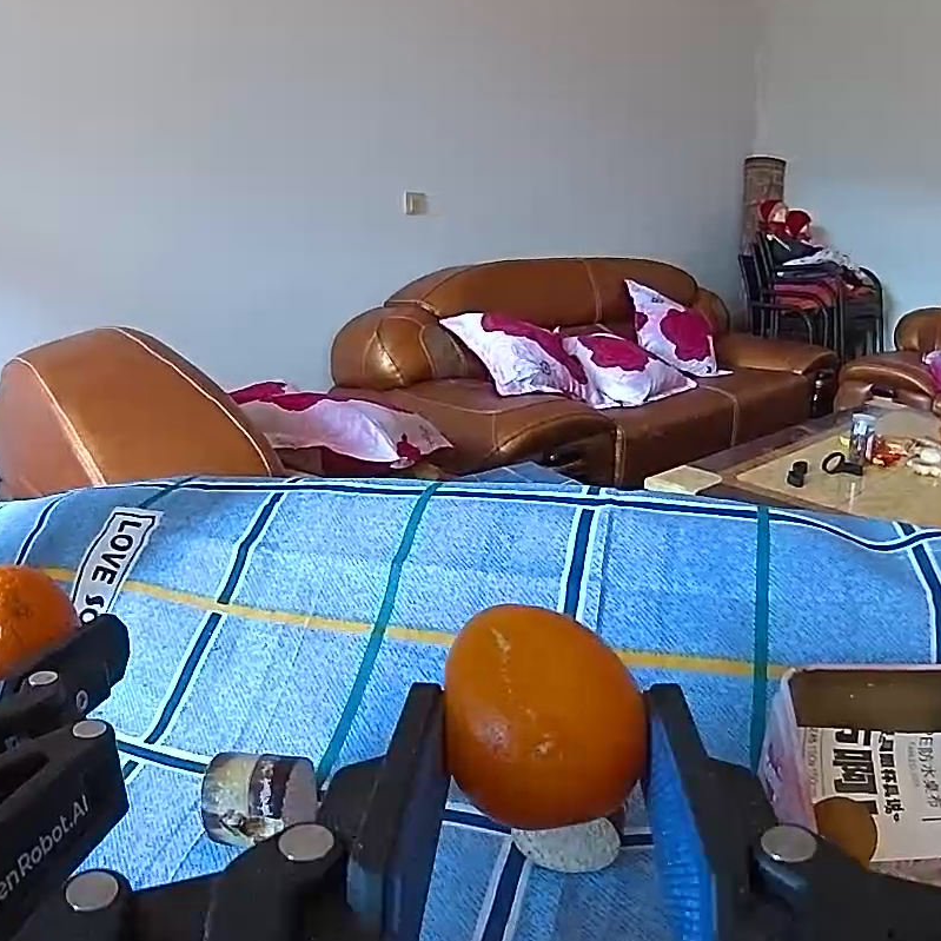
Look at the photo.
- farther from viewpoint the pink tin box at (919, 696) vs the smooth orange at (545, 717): The pink tin box
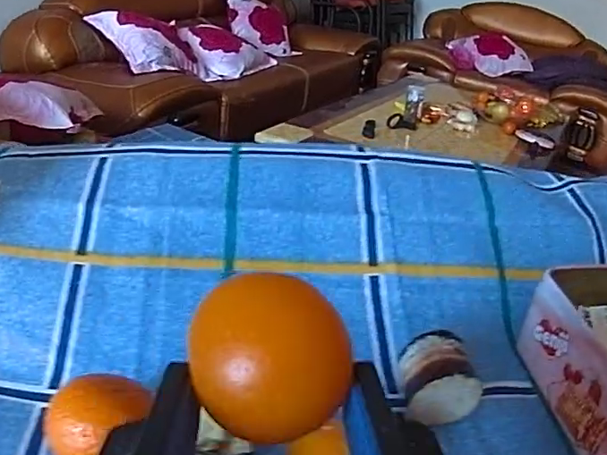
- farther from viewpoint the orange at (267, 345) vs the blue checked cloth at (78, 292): The blue checked cloth
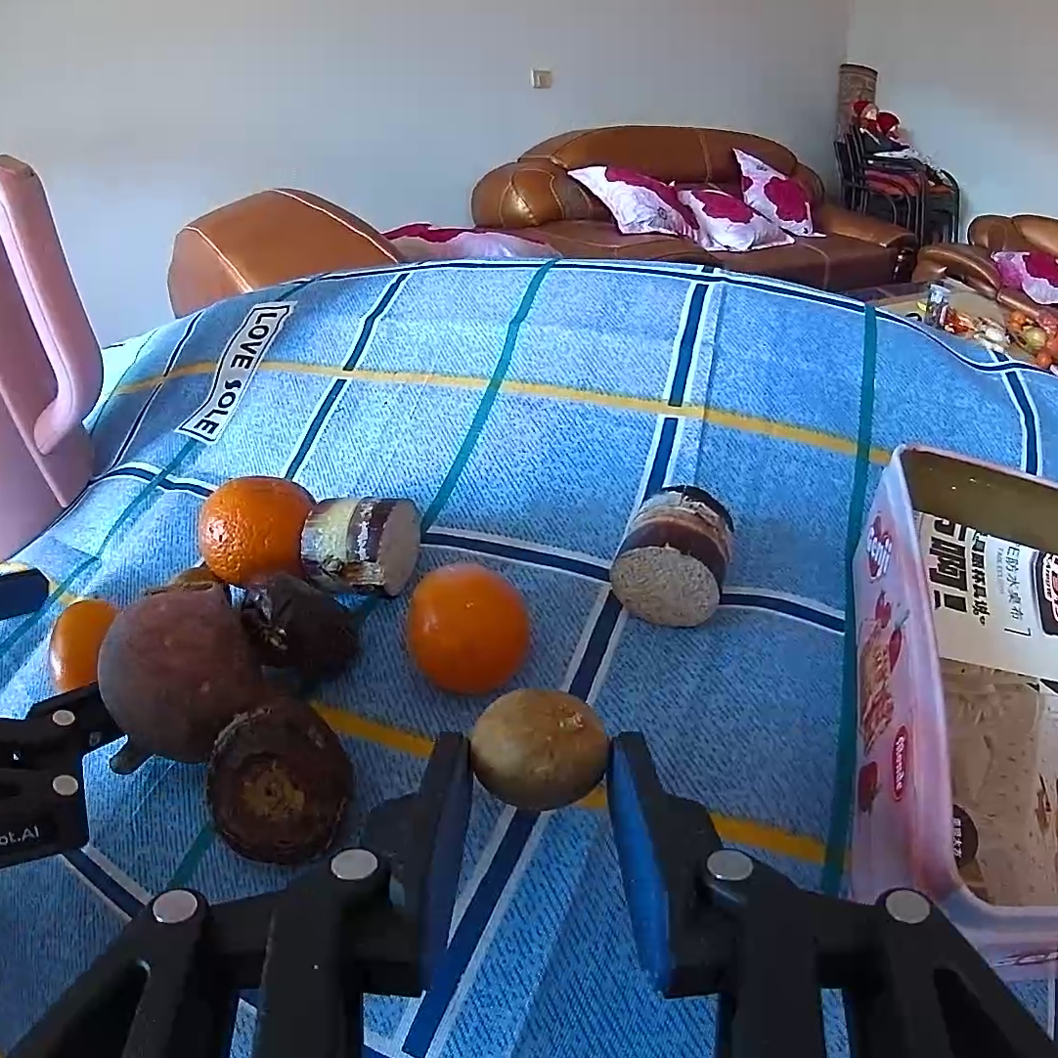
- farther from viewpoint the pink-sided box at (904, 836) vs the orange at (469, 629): The orange
